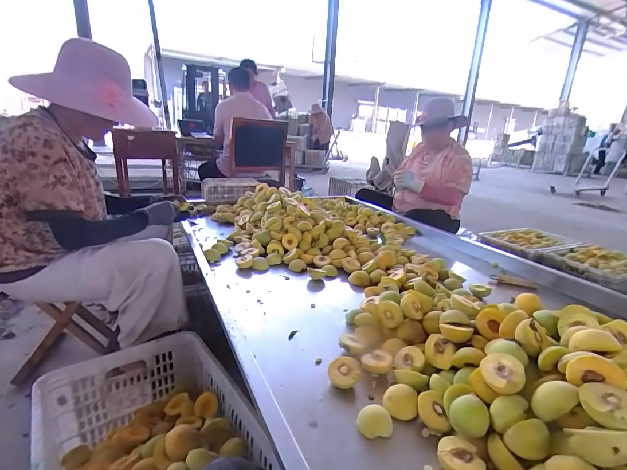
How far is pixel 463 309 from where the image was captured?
72.9 centimetres

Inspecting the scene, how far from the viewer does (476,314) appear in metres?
0.711

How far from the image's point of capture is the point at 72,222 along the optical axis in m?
0.978

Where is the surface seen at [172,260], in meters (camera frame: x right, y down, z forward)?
(-0.422, 0.076, 1.016)

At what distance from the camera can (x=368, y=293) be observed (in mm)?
971

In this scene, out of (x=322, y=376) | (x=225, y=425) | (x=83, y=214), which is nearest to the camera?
(x=322, y=376)

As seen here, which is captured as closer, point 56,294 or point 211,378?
point 211,378

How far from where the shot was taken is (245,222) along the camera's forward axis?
1465mm

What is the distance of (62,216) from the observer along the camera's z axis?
0.930 m

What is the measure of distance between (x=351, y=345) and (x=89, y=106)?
90.0 centimetres

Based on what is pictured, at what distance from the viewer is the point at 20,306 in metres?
1.462

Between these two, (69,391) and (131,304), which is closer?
(69,391)

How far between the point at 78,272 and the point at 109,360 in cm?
30.7

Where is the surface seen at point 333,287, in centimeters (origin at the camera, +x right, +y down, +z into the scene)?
(6.5, 16.7, 108.6)

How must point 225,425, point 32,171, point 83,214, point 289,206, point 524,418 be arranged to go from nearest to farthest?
point 524,418, point 225,425, point 32,171, point 83,214, point 289,206

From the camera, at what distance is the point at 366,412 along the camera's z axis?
1.800ft

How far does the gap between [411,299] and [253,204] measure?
3.426ft

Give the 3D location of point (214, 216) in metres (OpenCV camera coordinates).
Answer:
(-0.492, -0.092, 1.680)

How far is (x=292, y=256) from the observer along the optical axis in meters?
1.187

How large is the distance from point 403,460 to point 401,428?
0.065m

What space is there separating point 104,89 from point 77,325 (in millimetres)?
849

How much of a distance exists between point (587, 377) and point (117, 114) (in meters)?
1.128

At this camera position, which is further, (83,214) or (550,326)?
(83,214)
